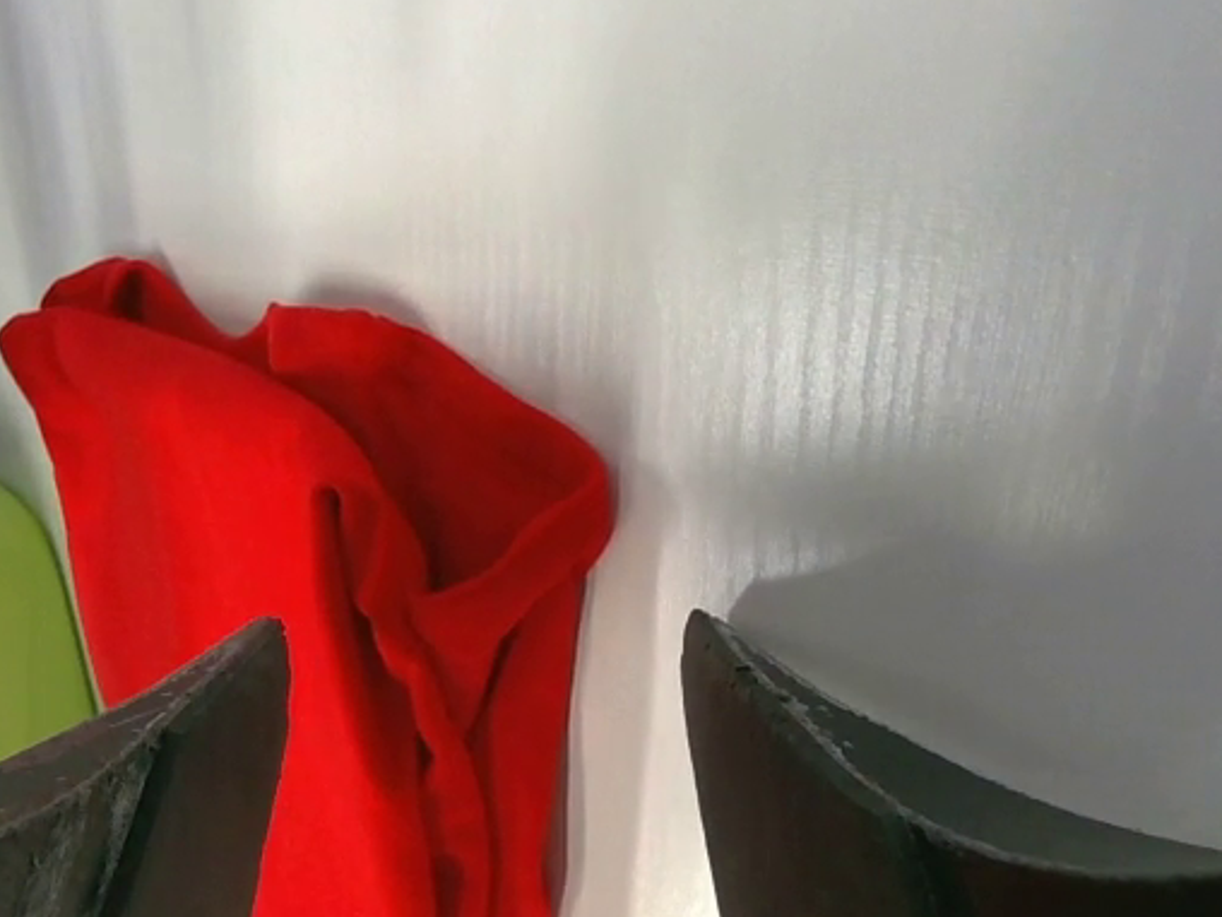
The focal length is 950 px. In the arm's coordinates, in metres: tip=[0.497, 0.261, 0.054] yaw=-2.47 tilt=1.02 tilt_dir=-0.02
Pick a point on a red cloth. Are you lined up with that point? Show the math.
Red cloth: pixel (316, 470)
Spot straight below the gripper: (619, 593)
Error right in the picture ≈ -0.049 m
Error up in the picture ≈ 0.017 m
Picture right, in the arm's axes = (cos(yaw), sin(yaw)) = (cos(-2.47), sin(-2.47)) = (-0.783, -0.622)
Picture up, in the arm's axes = (-sin(yaw), cos(yaw)) = (0.622, -0.783)
Move = error right · picture right + error up · picture up = -0.049 · (-0.783, -0.622) + 0.017 · (0.622, -0.783) = (0.049, 0.017) m
New position = tip + move = (0.497, 0.261) + (0.049, 0.017) = (0.546, 0.278) m
Distance to move = √(0.049² + 0.017²) = 0.052 m
Lined up (within 0.02 m)? 0.052 ≥ 0.02, so no
